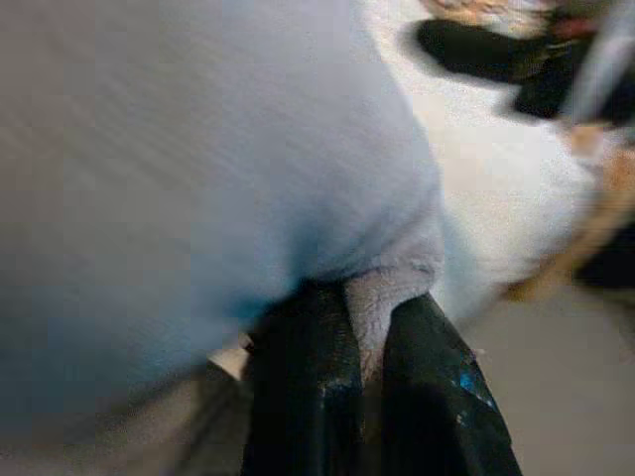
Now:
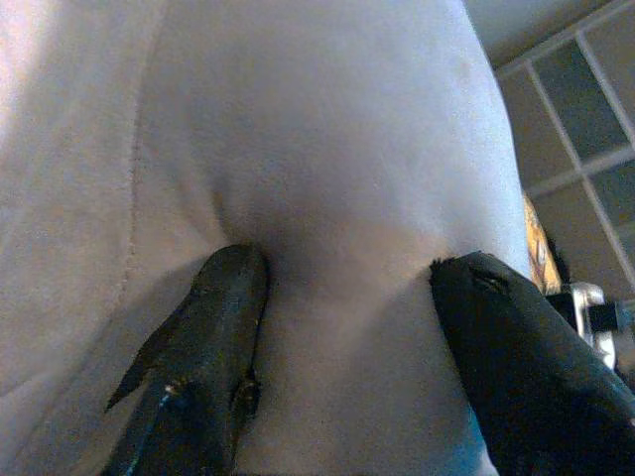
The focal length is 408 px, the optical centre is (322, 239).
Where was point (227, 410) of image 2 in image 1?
on the gripper
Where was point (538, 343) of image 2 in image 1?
on the gripper
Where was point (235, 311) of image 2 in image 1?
on the gripper
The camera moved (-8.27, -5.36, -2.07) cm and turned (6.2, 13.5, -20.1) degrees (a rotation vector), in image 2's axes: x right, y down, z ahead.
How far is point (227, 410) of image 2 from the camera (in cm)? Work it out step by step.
In image 1: it moves with the camera, so can't triangulate
Depth ≈ 7.0 cm
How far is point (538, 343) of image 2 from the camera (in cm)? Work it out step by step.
In image 1: it moves with the camera, so can't triangulate
Depth ≈ 6.4 cm
